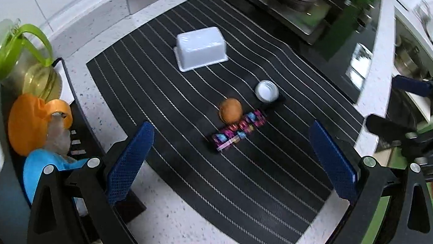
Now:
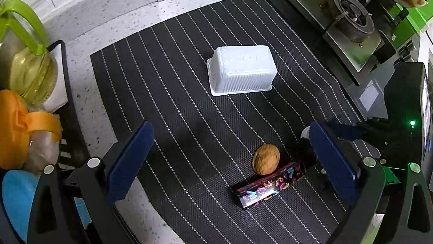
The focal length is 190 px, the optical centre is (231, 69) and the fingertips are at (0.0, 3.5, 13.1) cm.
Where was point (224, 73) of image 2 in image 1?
[184, 51]
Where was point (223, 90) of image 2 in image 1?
[188, 66]
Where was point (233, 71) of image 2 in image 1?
[191, 48]
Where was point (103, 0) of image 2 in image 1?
[89, 21]
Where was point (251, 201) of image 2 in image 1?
[223, 144]
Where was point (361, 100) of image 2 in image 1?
[316, 57]
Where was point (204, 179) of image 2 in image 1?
[185, 135]
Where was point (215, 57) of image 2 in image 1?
[178, 42]
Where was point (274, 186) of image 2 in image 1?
[240, 129]
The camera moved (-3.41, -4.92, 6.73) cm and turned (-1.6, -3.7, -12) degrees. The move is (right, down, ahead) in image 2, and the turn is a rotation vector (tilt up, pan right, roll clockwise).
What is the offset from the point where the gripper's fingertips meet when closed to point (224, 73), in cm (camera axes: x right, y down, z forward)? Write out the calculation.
Match in image 1: (184, 51)
Lens distortion: small
With the camera's turn undone = (184, 51) rotated by (1.6, 3.7, 12) degrees = (202, 38)
Shift in y = 38 − 73 = -35 px
Pixels from centre = 38 − 69 = -31 px
Depth = (focal length × move down − pixels from centre × move ahead) ÷ shift = (190 × (-4.92) − (-31) × 6.73) ÷ (-35) = (-934.8 − (-208.63)) ÷ (-35) = -726.17 ÷ (-35) = 20.7 cm
Right of the camera = (x − centre x) × depth ÷ focal length = (224 − 231) × 20.7 ÷ 190 = -0.8 cm
Down from the camera = (y − centre y) × depth ÷ focal length = (73 − 69) × 20.7 ÷ 190 = 0.4 cm
From the fingertips = (right, down, depth) − fingertips = (-0.8, 0.4, 20.7) − (0.0, 3.5, 13.1) = (-0.8, -3.1, 7.6) cm
Would closing now pinch that exact spot? no
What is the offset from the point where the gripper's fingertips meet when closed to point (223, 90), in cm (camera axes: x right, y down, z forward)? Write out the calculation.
Match in image 1: (188, 66)
Lens distortion: small
With the camera's turn undone = (188, 66) rotated by (1.6, 3.7, 12) degrees = (203, 53)
Shift in y = 53 − 90 = -37 px
Pixels from centre = 53 − 69 = -16 px
Depth = (focal length × move down − pixels from centre × move ahead) ÷ shift = (190 × (-4.92) − (-16) × 6.73) ÷ (-37) = (-934.8 − (-107.68)) ÷ (-37) = -827.12 ÷ (-37) = 22.4 cm
Right of the camera = (x − centre x) × depth ÷ focal length = (223 − 231) × 22.4 ÷ 190 = -0.9 cm
Down from the camera = (y − centre y) × depth ÷ focal length = (90 − 69) × 22.4 ÷ 190 = 2.5 cm
From the fingertips = (right, down, depth) − fingertips = (-0.9, 2.5, 22.4) − (0.0, 3.5, 13.1) = (-0.9, -1.0, 9.3) cm
Would closing now pinch that exact spot? no
